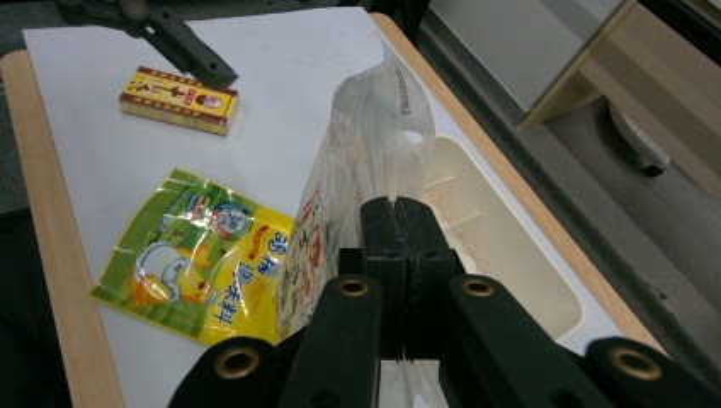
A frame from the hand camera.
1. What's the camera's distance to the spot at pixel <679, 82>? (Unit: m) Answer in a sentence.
The depth is 1.096 m.
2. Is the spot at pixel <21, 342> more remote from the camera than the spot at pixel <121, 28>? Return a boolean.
True
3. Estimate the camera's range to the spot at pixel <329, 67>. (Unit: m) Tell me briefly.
Looks like 0.563 m.
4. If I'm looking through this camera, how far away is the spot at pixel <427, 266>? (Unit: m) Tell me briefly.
Roughly 0.078 m.
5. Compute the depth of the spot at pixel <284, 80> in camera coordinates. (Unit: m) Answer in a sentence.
Its depth is about 0.526 m.
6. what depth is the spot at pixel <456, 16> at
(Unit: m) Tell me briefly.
1.628 m.
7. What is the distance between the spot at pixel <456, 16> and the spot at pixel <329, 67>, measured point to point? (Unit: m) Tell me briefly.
roughly 1.326 m
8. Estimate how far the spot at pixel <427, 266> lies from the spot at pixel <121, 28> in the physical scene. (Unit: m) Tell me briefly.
Roughly 0.173 m in a straight line.
